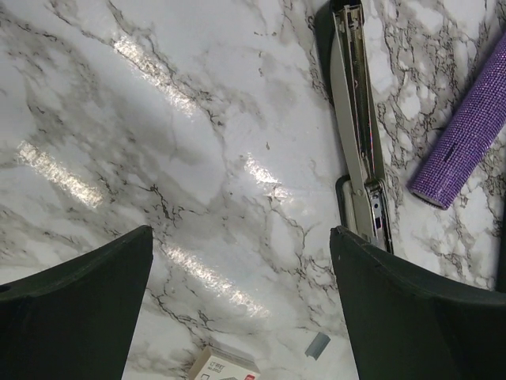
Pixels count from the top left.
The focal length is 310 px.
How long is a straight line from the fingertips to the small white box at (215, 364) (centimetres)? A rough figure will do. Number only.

16

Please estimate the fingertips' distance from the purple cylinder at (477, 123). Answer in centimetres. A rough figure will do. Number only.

24

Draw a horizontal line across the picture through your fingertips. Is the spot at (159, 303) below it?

yes

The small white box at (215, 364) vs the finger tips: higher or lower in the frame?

lower

